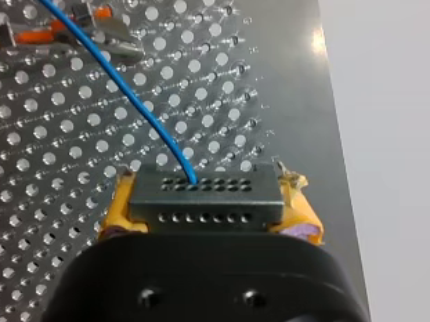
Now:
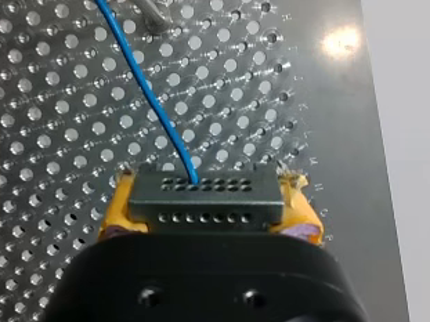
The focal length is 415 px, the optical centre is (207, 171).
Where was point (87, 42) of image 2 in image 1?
[64, 71]
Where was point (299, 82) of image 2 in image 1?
[266, 110]
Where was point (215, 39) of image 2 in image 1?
[186, 69]
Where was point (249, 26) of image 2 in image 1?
[218, 58]
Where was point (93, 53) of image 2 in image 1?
[70, 81]
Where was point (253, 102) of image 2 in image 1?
[223, 128]
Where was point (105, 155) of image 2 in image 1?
[81, 178]
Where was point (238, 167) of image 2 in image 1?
hidden
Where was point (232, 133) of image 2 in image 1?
[204, 157]
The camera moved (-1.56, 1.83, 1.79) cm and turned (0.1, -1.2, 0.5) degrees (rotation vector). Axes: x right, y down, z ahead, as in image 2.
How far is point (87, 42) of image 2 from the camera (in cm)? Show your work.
Same point in image 1: (64, 71)
Lens distortion: small
Without the rotation = (64, 71) rotated by (-0.1, 1.2, -0.5) degrees = (73, 74)
Parallax in y = 74 − 42 = 32 px
Pixels from centre = 74 − 171 = -97 px
Depth = (focal length × move down − pixels from centre × move ahead) / parallax = (415 × 1.83 − (-97) × 1.79) / 32 = (759.45 − (-173.63)) / 32 = 933.08 / 32 = 29.2 cm
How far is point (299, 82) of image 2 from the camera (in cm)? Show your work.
Same point in image 1: (266, 110)
Lens distortion: small
Without the rotation = (266, 110) rotated by (-0.1, 1.2, -0.5) degrees = (274, 110)
Parallax in y = 110 − 82 = 28 px
Pixels from centre = 110 − 171 = -61 px
Depth = (focal length × move down − pixels from centre × move ahead) / parallax = (415 × 1.83 − (-61) × 1.79) / 28 = (759.45 − (-109.19)) / 28 = 868.64 / 28 = 31.0 cm
